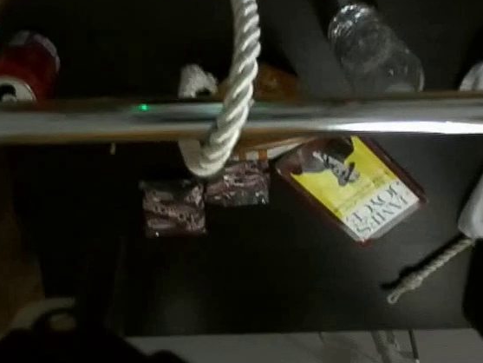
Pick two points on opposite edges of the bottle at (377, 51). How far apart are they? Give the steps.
Physical span ~ 6.6 cm
Endpoints: (347, 77), (397, 35)
Span in pixels = sqrt((397 - 347)**2 + (77 - 35)**2) = 65 px
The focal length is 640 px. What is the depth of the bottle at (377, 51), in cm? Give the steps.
Distance from the camera = focal length * physical span / span in pixels = 640 * 6.6 / 65 = 65.0 cm
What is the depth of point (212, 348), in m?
1.48
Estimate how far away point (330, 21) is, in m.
0.71
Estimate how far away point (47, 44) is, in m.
0.70
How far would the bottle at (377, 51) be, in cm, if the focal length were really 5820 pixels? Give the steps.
Distance from the camera = focal length * physical span / span in pixels = 5820 * 6.6 / 65 = 591.0 cm
